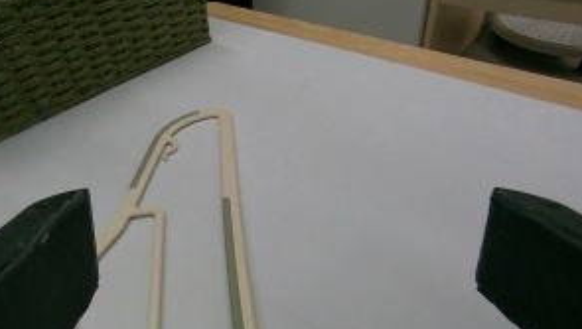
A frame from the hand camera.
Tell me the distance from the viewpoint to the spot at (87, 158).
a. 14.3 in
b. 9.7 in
a
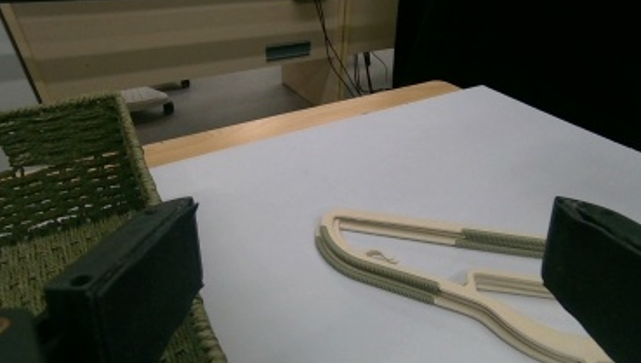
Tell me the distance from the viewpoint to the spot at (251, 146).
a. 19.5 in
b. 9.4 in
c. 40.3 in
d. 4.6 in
a
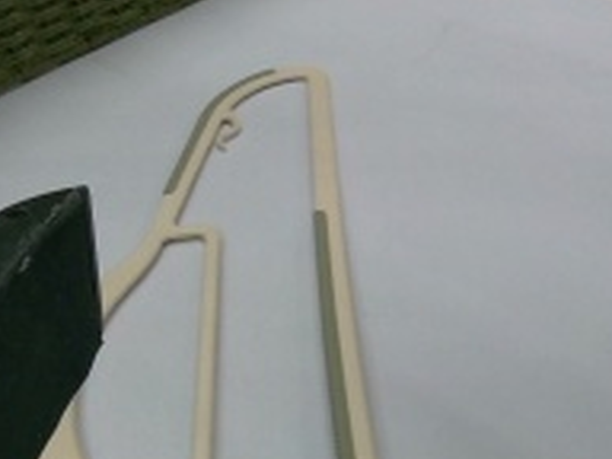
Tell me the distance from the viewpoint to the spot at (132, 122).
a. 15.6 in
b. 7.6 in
a
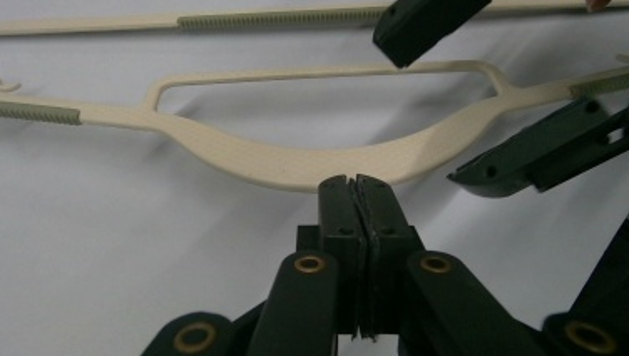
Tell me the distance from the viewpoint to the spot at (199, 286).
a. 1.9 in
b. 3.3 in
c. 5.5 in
c
